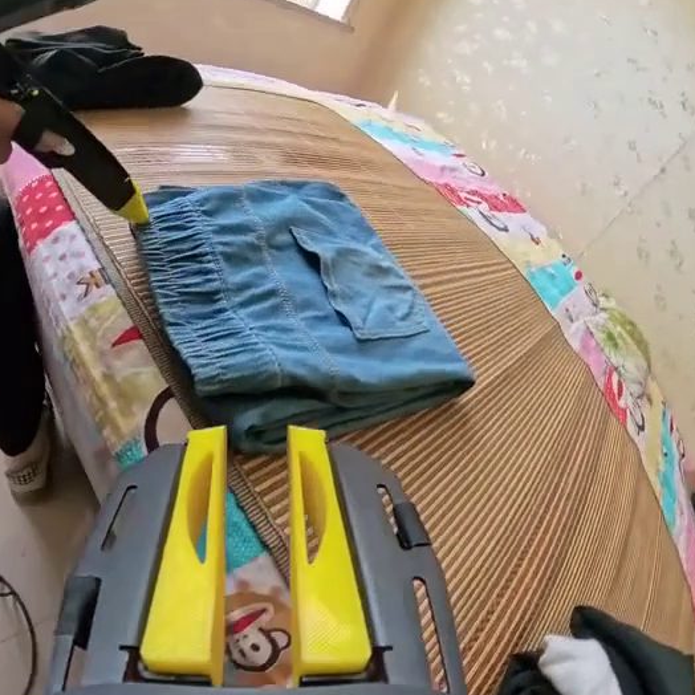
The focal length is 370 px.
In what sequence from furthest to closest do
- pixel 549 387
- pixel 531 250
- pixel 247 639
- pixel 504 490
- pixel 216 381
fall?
pixel 531 250 > pixel 549 387 > pixel 504 490 > pixel 216 381 > pixel 247 639

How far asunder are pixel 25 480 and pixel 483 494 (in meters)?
0.818

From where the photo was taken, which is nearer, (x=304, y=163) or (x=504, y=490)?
(x=504, y=490)

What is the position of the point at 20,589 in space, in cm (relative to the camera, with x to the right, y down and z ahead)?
(-66.6, 47.1, 45.0)

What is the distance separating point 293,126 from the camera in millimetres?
808

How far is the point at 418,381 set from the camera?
0.348 m

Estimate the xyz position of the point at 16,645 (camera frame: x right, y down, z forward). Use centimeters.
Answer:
(-65.0, 57.0, 37.3)

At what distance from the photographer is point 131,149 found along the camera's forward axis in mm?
457

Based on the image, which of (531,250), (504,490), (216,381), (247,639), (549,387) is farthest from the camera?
(531,250)

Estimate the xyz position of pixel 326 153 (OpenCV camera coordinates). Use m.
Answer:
(-0.025, -0.412, 0.763)

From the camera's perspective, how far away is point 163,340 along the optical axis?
27.2cm

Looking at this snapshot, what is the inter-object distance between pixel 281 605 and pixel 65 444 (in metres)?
0.795

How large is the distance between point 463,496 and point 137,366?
0.319 metres

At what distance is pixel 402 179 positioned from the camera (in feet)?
2.890

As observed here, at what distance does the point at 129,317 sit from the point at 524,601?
0.464 metres

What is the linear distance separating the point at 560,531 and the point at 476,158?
165.9cm

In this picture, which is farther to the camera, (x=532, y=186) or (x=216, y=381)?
(x=532, y=186)

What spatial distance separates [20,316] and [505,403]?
644 millimetres

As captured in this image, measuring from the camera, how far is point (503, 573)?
1.043 feet

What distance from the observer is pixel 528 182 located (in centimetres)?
151.5

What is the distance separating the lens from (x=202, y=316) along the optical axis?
287 millimetres

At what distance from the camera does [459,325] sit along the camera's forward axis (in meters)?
0.549
